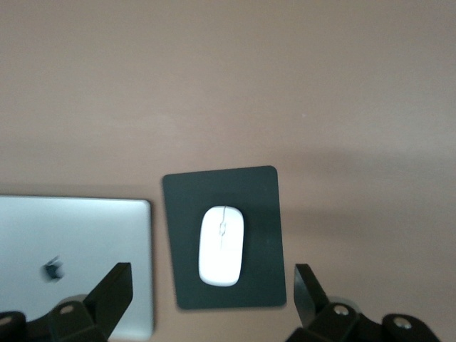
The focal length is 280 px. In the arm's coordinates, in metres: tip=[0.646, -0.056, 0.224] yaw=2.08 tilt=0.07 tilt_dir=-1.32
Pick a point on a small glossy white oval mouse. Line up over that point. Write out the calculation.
Small glossy white oval mouse: at (222, 224)
Spot straight below the gripper: (232, 209)
Offset right in the image ≈ -0.013 m
Offset up in the image ≈ -0.019 m
Image right, in the arm's axes = (cos(yaw), sin(yaw)) = (cos(2.08), sin(2.08)) = (-0.487, 0.873)
Image up, in the arm's axes = (-sin(yaw), cos(yaw)) = (-0.873, -0.487)
Move = offset right × image right + offset up × image up = -0.013 × (-0.487, 0.873) + (-0.019) × (-0.873, -0.487) = (0.023, -0.002) m
Goal = tip + move = (0.646, -0.056) + (0.023, -0.002) = (0.669, -0.058) m
Length of the move = √(0.023² + (-0.002)²) = 0.023 m
Already lined up (within 0.02 m)? 0.023 ≥ 0.02, so no
